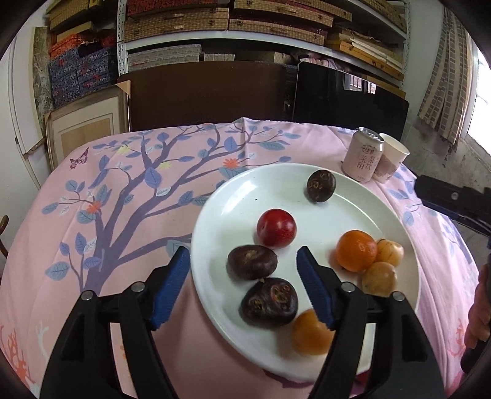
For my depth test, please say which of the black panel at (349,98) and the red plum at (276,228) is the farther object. The black panel
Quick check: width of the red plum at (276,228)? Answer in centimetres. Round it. 4 centimetres
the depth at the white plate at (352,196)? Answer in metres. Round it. 0.24 metres
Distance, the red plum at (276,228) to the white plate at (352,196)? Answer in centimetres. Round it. 15 centimetres
